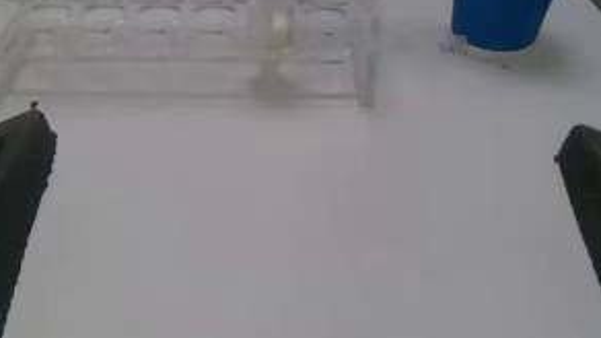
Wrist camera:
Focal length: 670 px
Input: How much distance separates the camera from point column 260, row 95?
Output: Depth: 419 mm.
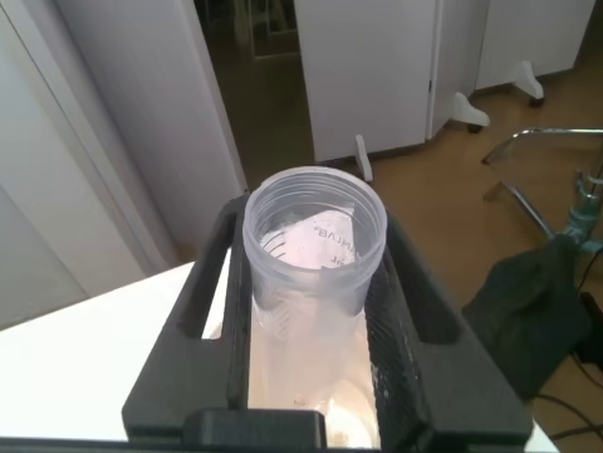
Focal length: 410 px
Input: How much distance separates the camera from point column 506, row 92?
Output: Depth: 1685 mm.
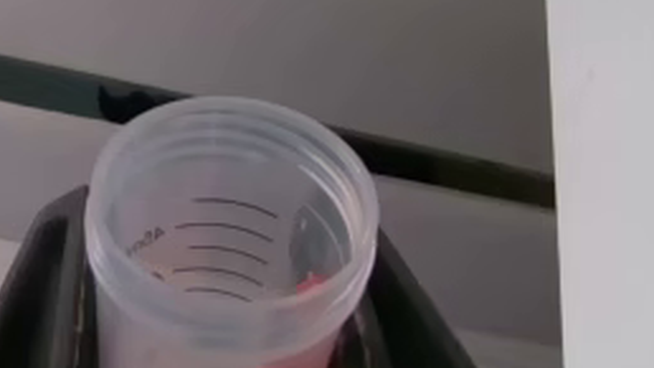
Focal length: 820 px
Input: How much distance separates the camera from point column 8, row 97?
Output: Depth: 1502 mm.
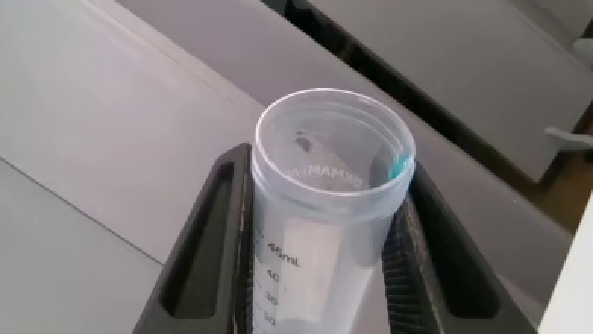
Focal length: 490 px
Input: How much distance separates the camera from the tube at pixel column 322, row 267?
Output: Depth: 110 mm.
